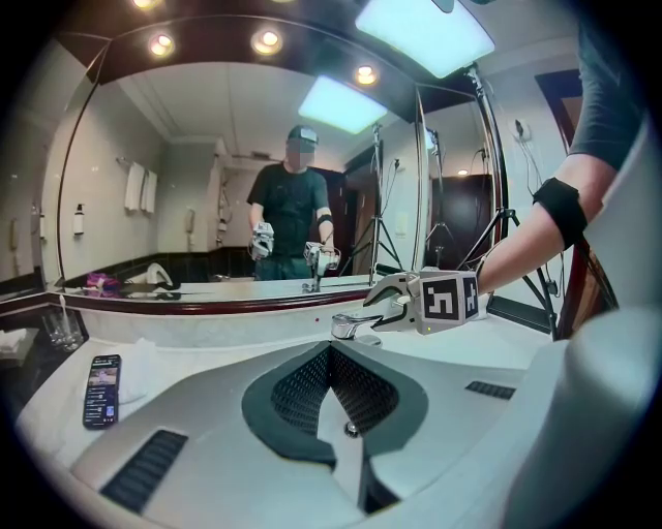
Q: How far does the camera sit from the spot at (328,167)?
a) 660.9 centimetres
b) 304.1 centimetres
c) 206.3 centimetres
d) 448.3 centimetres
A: c
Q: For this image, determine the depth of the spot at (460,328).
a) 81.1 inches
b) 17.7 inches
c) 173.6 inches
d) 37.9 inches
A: b
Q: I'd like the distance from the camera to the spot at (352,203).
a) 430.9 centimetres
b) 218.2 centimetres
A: b
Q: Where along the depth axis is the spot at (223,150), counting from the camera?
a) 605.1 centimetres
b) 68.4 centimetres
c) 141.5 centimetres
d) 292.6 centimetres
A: c
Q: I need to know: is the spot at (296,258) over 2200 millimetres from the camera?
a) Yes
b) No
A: b
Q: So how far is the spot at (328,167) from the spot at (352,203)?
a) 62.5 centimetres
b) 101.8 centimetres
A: a
